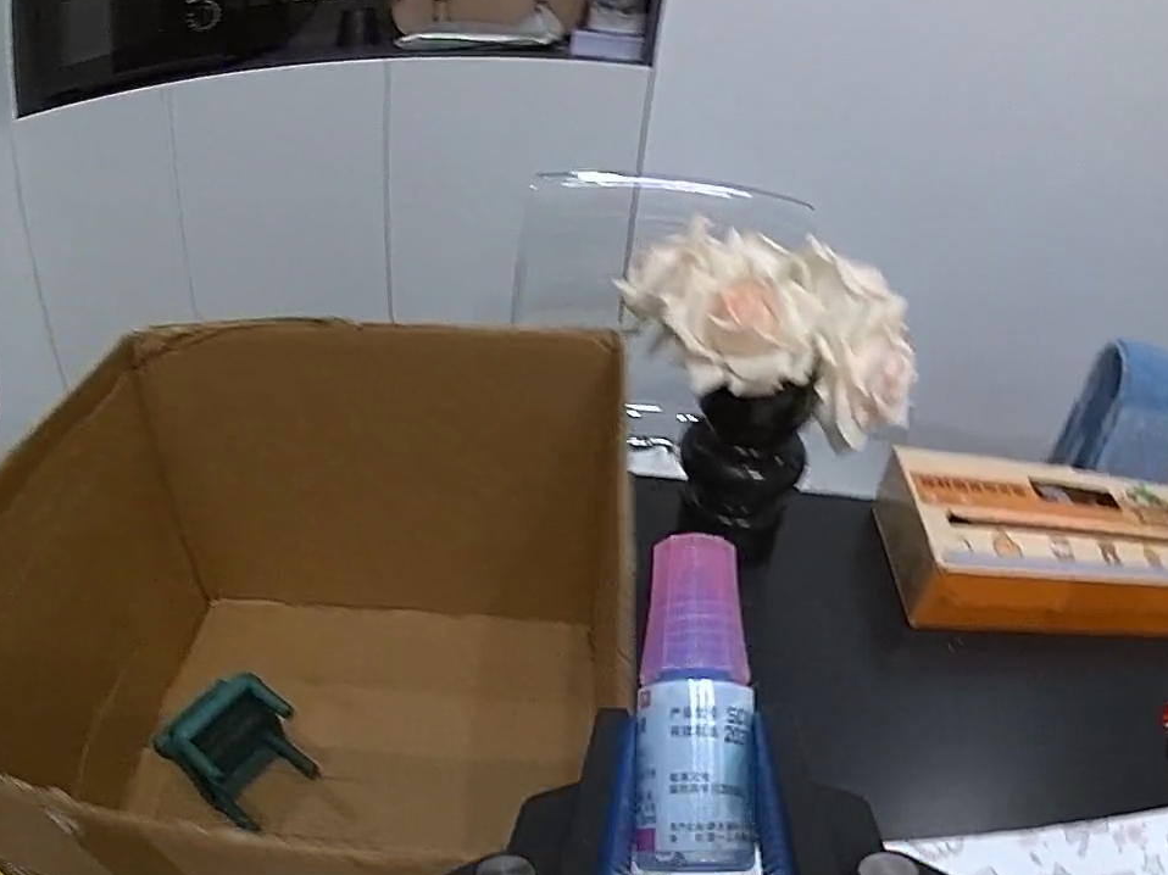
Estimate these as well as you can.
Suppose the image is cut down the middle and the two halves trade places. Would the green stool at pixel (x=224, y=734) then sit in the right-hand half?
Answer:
Yes
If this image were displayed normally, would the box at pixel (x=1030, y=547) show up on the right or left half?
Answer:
Right
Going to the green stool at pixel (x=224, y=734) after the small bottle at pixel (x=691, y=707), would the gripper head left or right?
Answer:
Left
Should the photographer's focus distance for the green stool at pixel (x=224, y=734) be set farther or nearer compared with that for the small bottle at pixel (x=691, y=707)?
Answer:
Farther
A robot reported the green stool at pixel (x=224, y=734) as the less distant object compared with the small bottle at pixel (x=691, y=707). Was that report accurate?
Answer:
No
